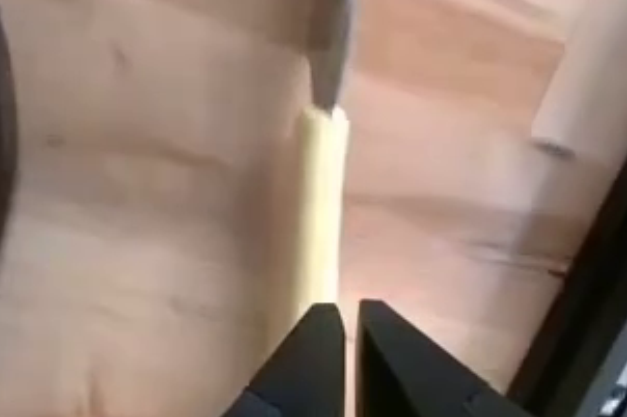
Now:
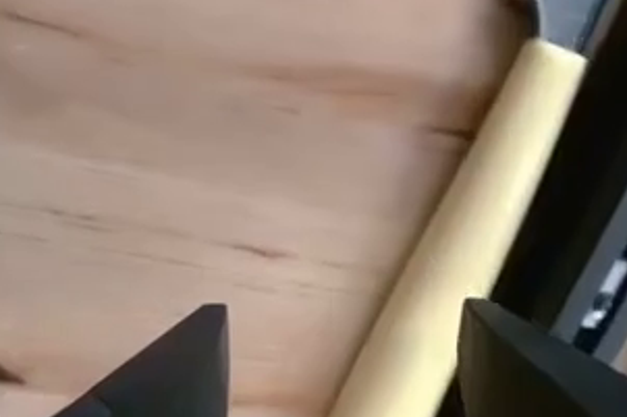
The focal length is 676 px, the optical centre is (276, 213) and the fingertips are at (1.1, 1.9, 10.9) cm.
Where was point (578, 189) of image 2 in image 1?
[598, 296]
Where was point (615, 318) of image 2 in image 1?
out of view
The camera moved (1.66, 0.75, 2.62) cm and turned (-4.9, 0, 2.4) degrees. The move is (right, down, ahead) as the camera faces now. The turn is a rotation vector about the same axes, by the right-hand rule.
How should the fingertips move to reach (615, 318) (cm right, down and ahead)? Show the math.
Same point in image 1: out of view, so can't triangulate
Depth by eye ~ 13.1 cm
Right of the camera = (x - centre x) * depth / focal length = (615 - 276) * 13.1 / 676 = 6.6 cm
Down from the camera = (y - centre y) * depth / focal length = (318 - 213) * 13.1 / 676 = 2.0 cm
From the fingertips = (right, down, depth) - fingertips = (6.6, 2.0, 13.1) - (1.1, 1.9, 10.9) = (5.5, 0.1, 2.2) cm
Between the fingers? no
